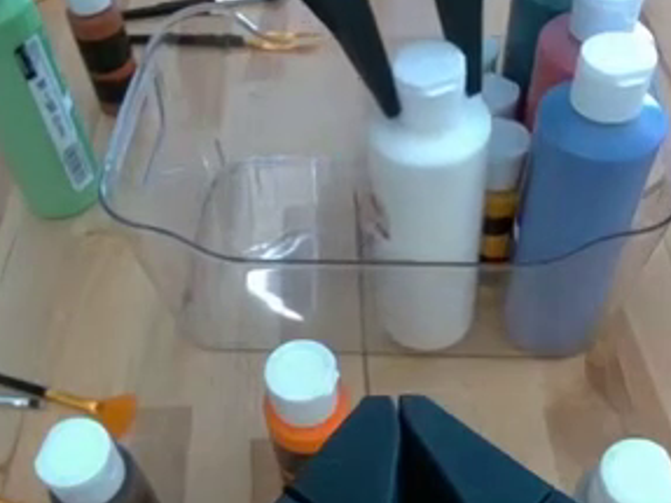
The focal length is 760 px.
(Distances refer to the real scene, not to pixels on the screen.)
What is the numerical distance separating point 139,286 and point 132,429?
0.304 feet

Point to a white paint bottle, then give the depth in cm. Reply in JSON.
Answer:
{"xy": [429, 218], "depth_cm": 31.6}

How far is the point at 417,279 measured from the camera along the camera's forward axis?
0.332m

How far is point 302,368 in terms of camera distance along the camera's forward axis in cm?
27.6

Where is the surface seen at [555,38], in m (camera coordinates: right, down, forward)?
(0.094, -0.090, 0.328)

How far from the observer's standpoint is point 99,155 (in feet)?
1.677

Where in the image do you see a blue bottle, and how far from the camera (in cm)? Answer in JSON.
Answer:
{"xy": [588, 195], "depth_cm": 29.5}

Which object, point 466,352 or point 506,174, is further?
point 466,352

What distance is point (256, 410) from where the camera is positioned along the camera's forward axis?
14.89 inches

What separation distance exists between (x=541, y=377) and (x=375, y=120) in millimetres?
165

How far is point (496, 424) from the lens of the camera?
0.366m

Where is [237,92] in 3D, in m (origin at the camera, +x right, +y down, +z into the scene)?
(-0.069, -0.112, 0.545)

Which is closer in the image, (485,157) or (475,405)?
(485,157)

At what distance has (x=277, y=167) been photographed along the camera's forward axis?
19.41 inches

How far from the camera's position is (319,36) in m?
0.581

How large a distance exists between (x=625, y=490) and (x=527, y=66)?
212 mm

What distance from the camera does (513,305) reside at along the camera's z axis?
0.348 m

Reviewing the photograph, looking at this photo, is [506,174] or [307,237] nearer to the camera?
[506,174]

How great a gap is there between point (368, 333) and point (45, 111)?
0.213 meters
